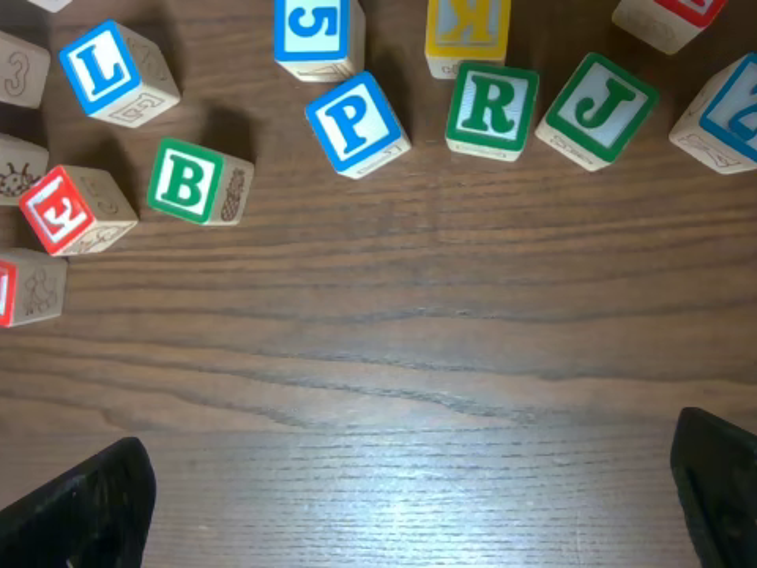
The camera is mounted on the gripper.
Please report the left/right offset of the cube near (x=756, y=104) from the gripper.
124 mm right, more or less.

How much up or down, in end-effector terms, separates the jaws' aim from the cube near (x=756, y=104)?
Should be 54 mm up.

Compute the distance along the gripper's forward axis from the finger tips to the cube near (x=756, y=104).
114 mm ahead.

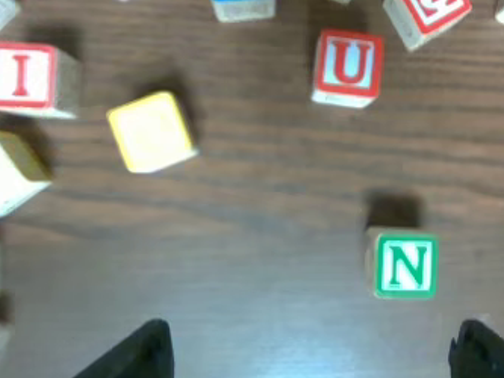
Please report the left/right offset of the yellow cube near (x=152, y=135) from the gripper.
72 mm left, more or less.

Compute the distance along the gripper's forward axis from the finger tips to the yellow cube near (x=152, y=135).
141 mm ahead.

